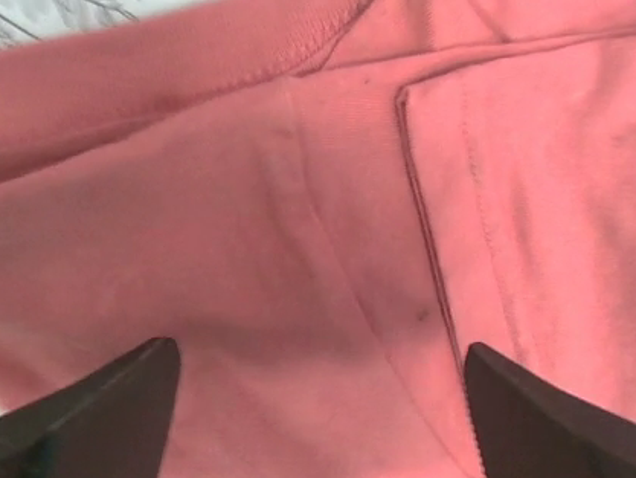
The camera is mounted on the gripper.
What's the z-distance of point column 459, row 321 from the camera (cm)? 17.1
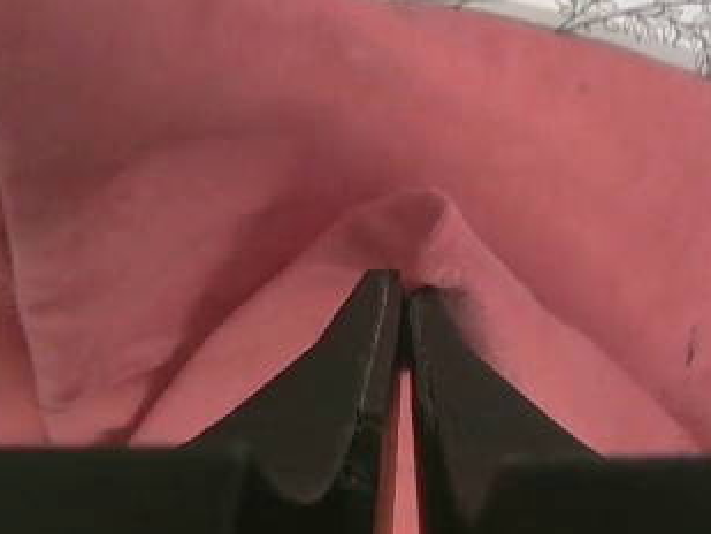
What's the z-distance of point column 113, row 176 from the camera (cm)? 16.8
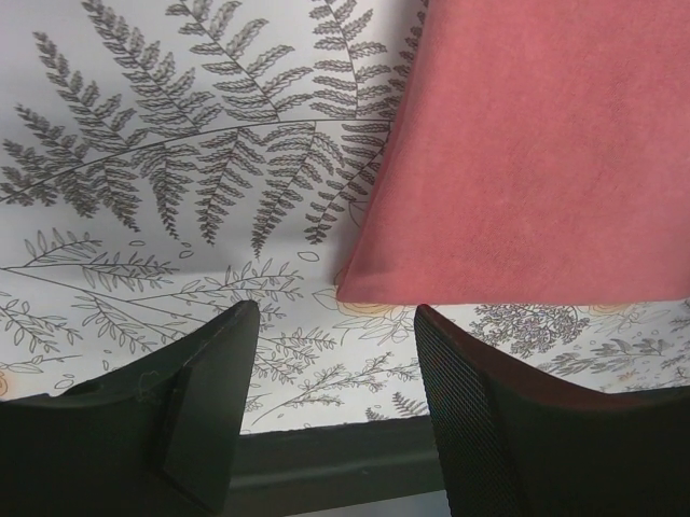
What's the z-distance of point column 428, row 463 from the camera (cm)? 32.0
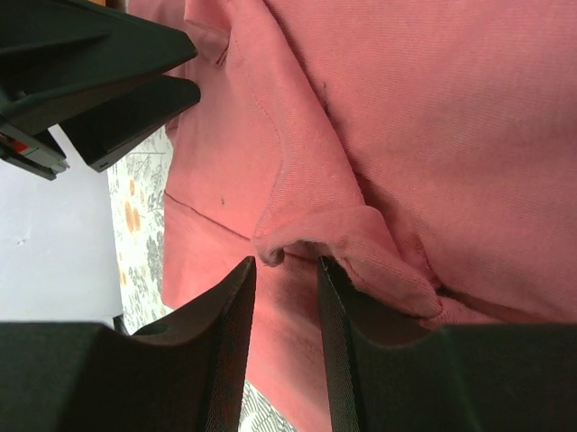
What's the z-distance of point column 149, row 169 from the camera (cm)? 35.7
